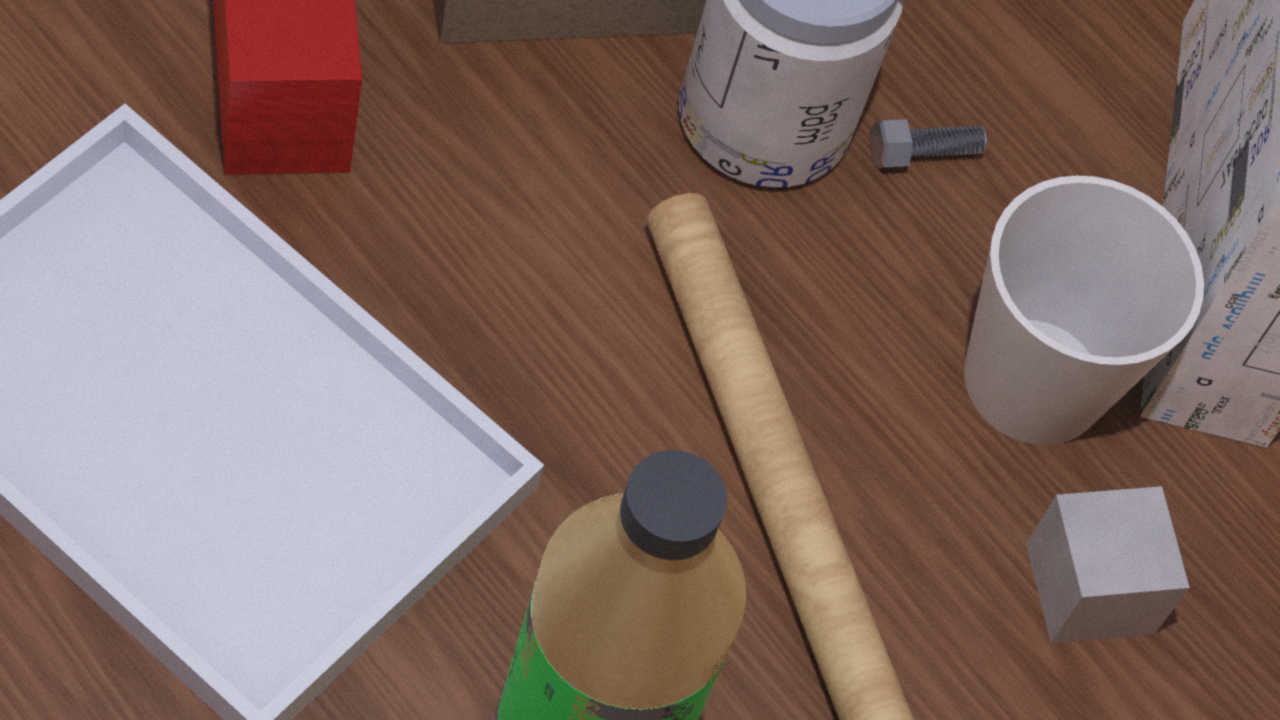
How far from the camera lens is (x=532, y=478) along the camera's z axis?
1075mm

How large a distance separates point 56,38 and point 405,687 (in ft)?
1.00

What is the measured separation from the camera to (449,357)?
1.11m

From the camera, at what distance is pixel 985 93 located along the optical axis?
47.79 inches

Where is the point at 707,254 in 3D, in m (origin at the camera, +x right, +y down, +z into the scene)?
(0.026, -0.040, 1.124)

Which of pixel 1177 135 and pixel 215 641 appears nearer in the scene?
pixel 215 641

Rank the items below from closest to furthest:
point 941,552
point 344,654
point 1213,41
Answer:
point 344,654 → point 941,552 → point 1213,41

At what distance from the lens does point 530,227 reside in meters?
1.15

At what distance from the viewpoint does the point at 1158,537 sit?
3.527 feet

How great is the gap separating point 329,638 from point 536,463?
0.10m

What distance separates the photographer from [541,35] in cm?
118.9

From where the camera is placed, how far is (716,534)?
89.5 centimetres

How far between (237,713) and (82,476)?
0.11m

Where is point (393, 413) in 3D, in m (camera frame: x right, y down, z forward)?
(-0.092, 0.020, 1.094)

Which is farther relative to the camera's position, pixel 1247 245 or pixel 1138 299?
pixel 1138 299

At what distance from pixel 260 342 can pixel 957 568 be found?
0.902ft

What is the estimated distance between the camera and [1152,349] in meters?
1.10
